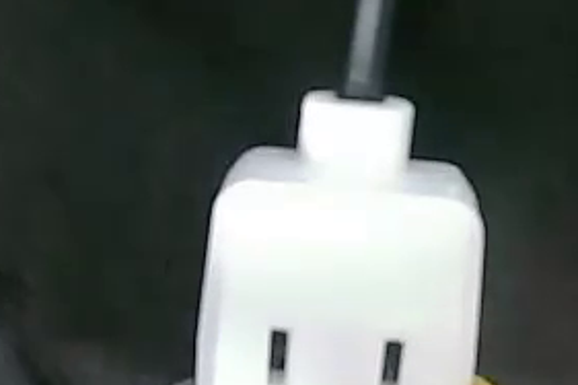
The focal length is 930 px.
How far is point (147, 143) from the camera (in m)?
0.116
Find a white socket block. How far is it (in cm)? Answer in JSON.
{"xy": [344, 270], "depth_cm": 10.6}
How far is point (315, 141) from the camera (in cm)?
10.8
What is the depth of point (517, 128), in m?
0.118
